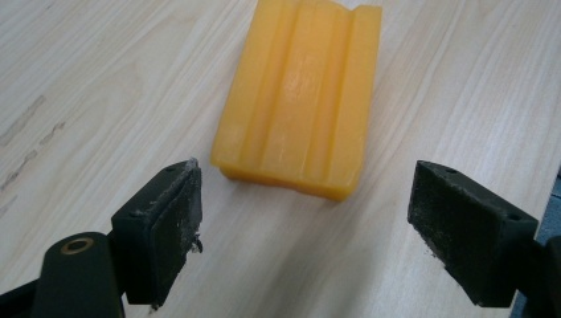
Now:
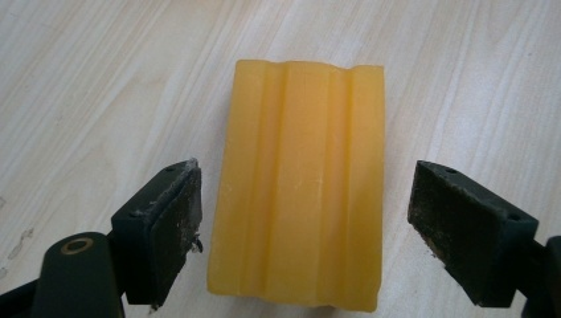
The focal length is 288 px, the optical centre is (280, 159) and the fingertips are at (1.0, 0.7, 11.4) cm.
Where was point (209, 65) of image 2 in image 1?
[236, 11]
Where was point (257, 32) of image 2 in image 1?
out of view
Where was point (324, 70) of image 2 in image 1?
[332, 7]
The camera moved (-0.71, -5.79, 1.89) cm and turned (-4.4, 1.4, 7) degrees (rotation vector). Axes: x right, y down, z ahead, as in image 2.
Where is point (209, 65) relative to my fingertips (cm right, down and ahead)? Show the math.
Match in image 1: (236, 11)
Lens distortion: small
With the camera's turn undone = (236, 11) rotated by (4.4, -1.4, -7) degrees = (207, -12)
Parallax in y = -12 - 65 = -77 px
Pixels from centre = -12 - 159 = -171 px
Depth = (focal length * move down - pixels from centre * move ahead) / parallax = (288 * (-5.79) - (-171) * 1.89) / (-77) = (-1667.52 - (-323.19)) / (-77) = -1344.33 / (-77) = 17.5 cm
Right of the camera = (x - centre x) * depth / focal length = (209 - 280) * 17.5 / 288 = -4.3 cm
Down from the camera = (y - centre y) * depth / focal length = (65 - 159) * 17.5 / 288 = -5.7 cm
Offset = (right, down, depth) - fingertips = (-4.3, -5.7, 17.5) - (1.0, 0.7, 11.4) = (-5.3, -6.4, 6.1) cm
Between the fingers? no
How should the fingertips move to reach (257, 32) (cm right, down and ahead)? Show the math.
Match in image 1: out of view, so can't triangulate
Depth ~ 17.6 cm
Right of the camera = (x - centre x) * depth / focal length = (257 - 280) * 17.6 / 288 = -1.4 cm
Down from the camera = (y - centre y) * depth / focal length = (32 - 159) * 17.6 / 288 = -7.8 cm
Offset = (right, down, depth) - fingertips = (-1.4, -7.8, 17.6) - (1.0, 0.7, 11.4) = (-2.4, -8.5, 6.2) cm
Between the fingers? no
